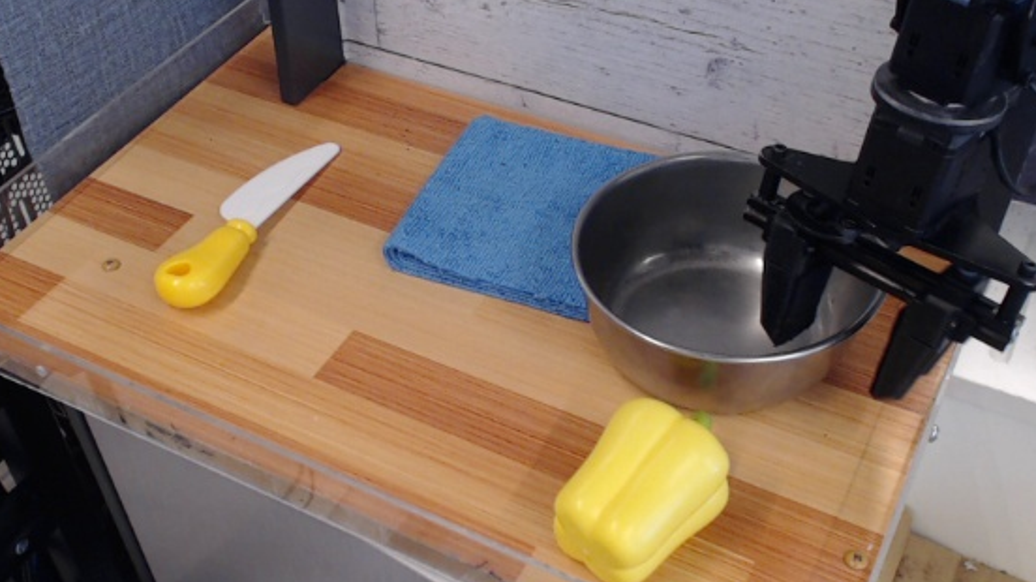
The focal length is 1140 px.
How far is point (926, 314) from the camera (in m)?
0.374
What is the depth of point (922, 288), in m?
0.379
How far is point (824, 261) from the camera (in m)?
0.421
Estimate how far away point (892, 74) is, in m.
0.352
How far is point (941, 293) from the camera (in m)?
0.372
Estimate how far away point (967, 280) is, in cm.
37.2
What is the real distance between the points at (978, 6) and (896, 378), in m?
0.130
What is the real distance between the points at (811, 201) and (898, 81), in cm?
6.1
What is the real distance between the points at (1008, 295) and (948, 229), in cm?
2.9
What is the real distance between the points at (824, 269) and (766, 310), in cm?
2.8
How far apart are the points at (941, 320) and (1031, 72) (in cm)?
8.2
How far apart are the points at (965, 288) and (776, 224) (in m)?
0.067
